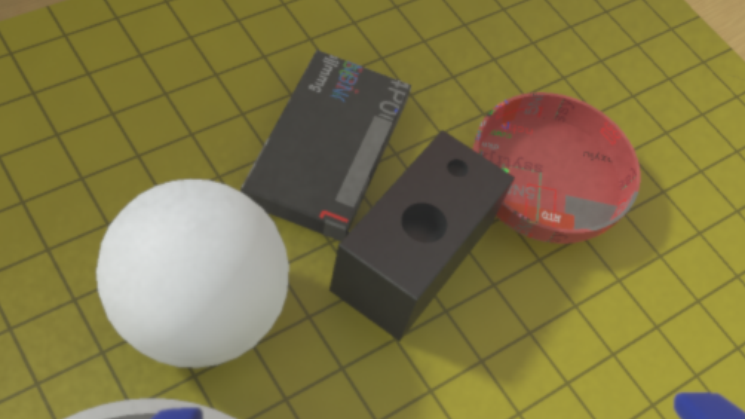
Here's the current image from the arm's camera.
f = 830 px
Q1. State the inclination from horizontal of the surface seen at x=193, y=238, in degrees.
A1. 9

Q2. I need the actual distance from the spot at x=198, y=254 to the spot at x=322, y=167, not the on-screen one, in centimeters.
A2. 8.7

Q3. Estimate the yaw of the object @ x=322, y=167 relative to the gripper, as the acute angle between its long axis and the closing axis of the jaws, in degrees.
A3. 68

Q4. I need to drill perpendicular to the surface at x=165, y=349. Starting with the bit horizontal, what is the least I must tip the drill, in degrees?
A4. 7

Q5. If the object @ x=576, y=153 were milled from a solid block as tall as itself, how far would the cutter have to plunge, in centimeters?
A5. 1.1

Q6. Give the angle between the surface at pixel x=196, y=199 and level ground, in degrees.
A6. 21

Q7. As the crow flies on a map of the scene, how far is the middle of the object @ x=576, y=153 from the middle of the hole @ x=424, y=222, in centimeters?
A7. 7.0

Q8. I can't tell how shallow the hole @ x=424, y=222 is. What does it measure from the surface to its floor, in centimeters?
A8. 0.9

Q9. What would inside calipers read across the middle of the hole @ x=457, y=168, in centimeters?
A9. 0.7

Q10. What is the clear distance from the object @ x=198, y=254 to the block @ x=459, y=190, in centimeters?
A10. 1.7

